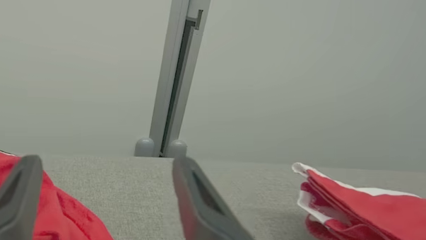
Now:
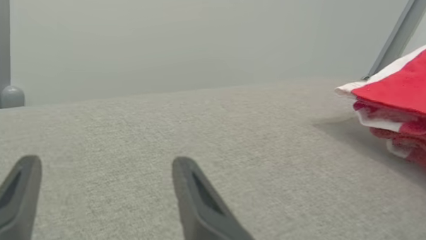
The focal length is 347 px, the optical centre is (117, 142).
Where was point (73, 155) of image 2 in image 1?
[255, 199]
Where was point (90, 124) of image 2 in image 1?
[264, 181]
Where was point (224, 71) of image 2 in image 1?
[377, 155]
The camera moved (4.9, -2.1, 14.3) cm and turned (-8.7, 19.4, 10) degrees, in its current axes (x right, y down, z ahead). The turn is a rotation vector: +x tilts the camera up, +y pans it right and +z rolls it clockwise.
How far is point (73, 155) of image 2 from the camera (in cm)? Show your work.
Same point in image 1: (255, 199)
Lens distortion: small
Corrected for the turn = (255, 199) rotated by (8.7, -19.4, -10) degrees = (133, 130)
Disparity in x = 133 - 73 = 60 px
Pixels from centre = 133 - 117 = 16 px
Depth = (focal length × move right - pixels from centre × move ahead) / disparity = (347 × 4.9 - 16 × 14.3) / 60 = (1700.3 - 228.8) / 60 = 1471.5 / 60 = 24.5 cm
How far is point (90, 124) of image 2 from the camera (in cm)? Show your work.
Same point in image 1: (264, 181)
Lens distortion: small
Corrected for the turn = (264, 181) rotated by (8.7, -19.4, -10) degrees = (139, 113)
Disparity in x = 139 - 90 = 49 px
Pixels from centre = 139 - 117 = 22 px
Depth = (focal length × move right - pixels from centre × move ahead) / disparity = (347 × 4.9 - 22 × 14.3) / 49 = (1700.3 - 314.6) / 49 = 1385.7 / 49 = 28.3 cm
